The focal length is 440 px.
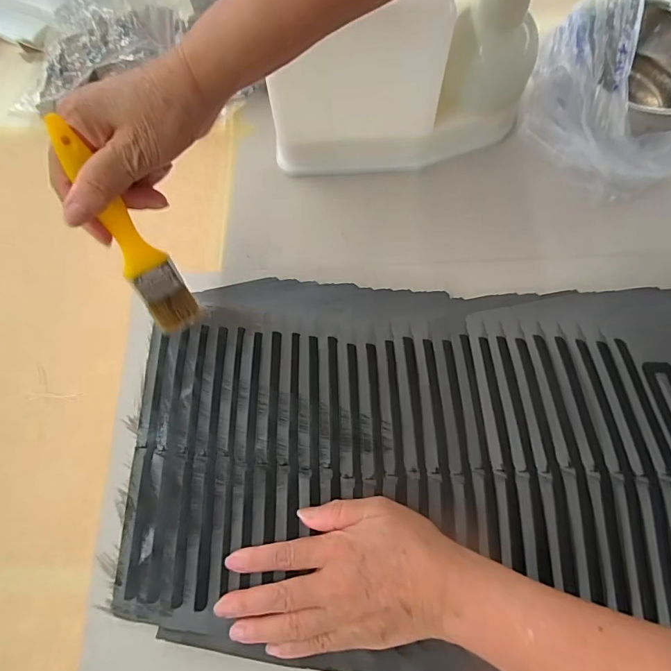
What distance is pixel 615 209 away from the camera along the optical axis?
0.429 metres

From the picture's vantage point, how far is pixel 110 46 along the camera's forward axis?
481 millimetres

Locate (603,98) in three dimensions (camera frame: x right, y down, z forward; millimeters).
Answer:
(231, -204, 377)

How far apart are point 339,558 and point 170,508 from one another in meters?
0.142

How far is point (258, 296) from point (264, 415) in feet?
0.369

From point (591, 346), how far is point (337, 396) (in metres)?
0.227

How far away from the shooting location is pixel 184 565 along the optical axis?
330 mm

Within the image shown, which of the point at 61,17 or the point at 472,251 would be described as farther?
the point at 61,17

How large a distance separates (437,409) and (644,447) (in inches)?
6.29

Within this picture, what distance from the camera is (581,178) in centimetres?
43.2

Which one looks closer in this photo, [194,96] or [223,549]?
[194,96]

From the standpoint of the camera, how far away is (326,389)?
37.2cm

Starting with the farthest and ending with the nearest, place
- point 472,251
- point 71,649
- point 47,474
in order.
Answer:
point 472,251
point 47,474
point 71,649

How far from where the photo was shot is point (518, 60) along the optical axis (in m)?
0.391

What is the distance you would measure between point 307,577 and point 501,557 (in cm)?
13.6

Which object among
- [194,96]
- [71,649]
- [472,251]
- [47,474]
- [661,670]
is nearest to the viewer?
[661,670]

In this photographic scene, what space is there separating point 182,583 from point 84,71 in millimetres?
512

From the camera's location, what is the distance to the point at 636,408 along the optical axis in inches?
14.08

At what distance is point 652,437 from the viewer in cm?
34.3

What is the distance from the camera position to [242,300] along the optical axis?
16.11 inches

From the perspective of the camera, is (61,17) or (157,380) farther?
(61,17)

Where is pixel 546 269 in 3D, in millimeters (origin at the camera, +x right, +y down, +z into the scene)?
(198, -62, 408)

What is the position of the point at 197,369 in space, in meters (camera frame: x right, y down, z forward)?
(-0.122, 0.030, 0.384)
